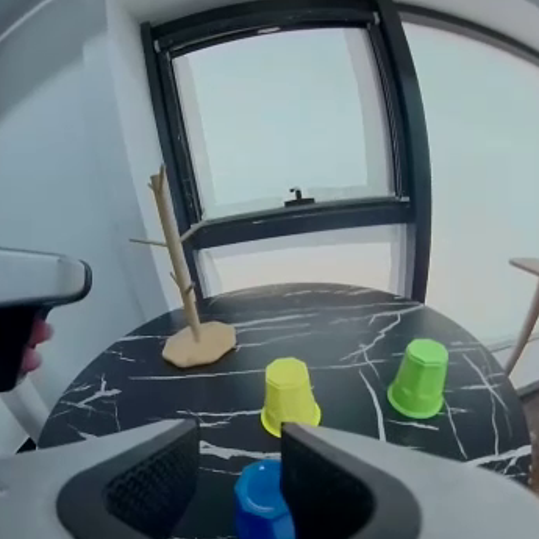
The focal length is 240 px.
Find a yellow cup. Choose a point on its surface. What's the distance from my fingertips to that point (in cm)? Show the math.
Where the fingertips would meet: at (222, 414), depth ≈ 10.7 cm
Yellow cup: at (288, 397), depth ≈ 24.0 cm
Ahead = object depth - fingertip depth = 24.0 - 10.7 = 13.3 cm
Right of the fingertips ≈ 6.2 cm
Down from the fingertips ≈ 4.8 cm
Distance = √(ahead² + right² + down²) = √(13.3² + 6.2² + 4.8²) = 15.4 cm
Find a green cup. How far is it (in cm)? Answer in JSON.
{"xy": [416, 378], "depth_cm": 22.3}
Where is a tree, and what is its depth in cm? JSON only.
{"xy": [186, 294], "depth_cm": 44.5}
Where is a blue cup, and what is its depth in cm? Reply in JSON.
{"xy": [261, 510], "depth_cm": 12.5}
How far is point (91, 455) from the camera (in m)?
0.065
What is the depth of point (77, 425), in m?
0.317
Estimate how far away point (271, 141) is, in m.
0.798
